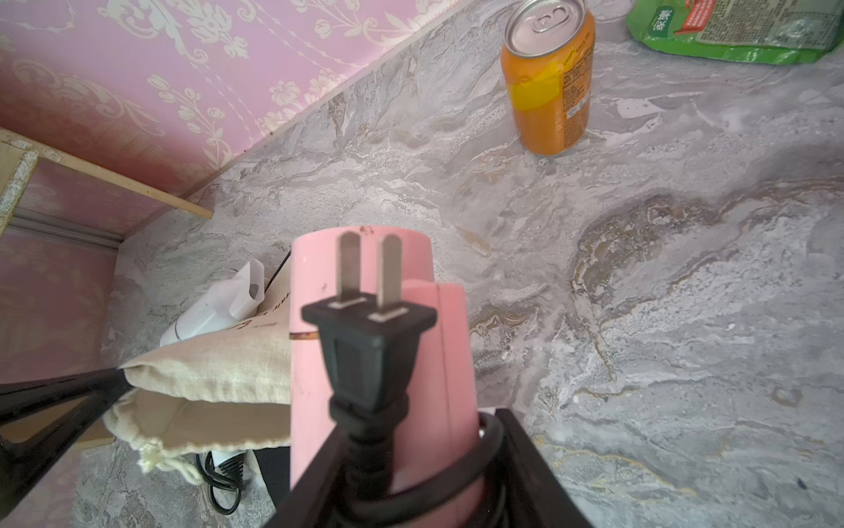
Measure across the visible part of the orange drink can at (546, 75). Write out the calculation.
Physical size ≈ 6.5 cm
Edges: (503, 72), (590, 79)
Size in pixels = √((590 − 503)² + (79 − 72)²) = 87 px
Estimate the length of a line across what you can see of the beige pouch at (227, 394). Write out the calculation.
Physical size ≈ 9.8 cm
Edges: (193, 337), (260, 448)
Size in pixels = √((260 − 193)² + (448 − 337)²) = 130 px
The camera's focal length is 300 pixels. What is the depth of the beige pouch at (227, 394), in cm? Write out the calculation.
Distance = focal length × physical size ÷ size in pixels = 300 × 9.8 ÷ 130 = 22.6 cm
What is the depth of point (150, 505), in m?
0.426
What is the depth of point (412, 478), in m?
0.068
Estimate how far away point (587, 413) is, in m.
0.237
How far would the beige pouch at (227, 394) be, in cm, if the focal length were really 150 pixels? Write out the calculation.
Distance = focal length × physical size ÷ size in pixels = 150 × 9.8 ÷ 130 = 11.3 cm
